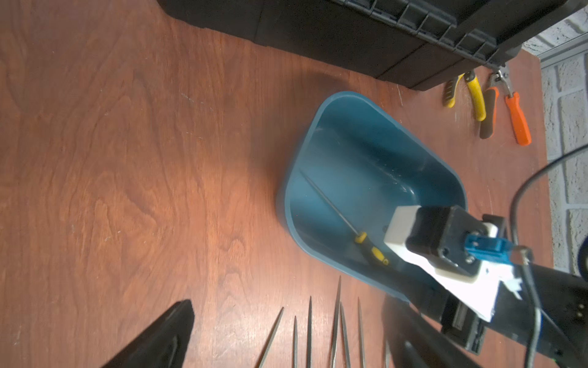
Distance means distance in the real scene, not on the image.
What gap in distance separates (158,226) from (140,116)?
10.1 centimetres

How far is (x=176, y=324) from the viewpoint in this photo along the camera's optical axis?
0.073 meters

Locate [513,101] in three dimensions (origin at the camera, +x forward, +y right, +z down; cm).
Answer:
(43.5, 47.2, -17.1)

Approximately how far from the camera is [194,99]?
8.64 inches

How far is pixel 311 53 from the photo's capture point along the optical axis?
10.04 inches

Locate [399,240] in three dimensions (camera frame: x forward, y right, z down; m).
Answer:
(0.157, 0.083, 0.038)

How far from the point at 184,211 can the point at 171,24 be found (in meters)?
0.183

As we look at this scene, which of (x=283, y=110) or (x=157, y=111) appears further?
(x=283, y=110)

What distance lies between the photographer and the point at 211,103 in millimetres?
225

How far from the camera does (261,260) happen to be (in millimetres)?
236

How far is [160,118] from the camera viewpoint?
20.7 centimetres

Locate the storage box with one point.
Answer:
[366, 152]

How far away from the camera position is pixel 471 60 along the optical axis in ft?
0.806

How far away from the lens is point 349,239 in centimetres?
27.7

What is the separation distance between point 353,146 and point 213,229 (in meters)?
0.200

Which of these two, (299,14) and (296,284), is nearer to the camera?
(299,14)

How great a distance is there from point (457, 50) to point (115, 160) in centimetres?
36.5

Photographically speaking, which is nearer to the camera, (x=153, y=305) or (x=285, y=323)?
(x=153, y=305)
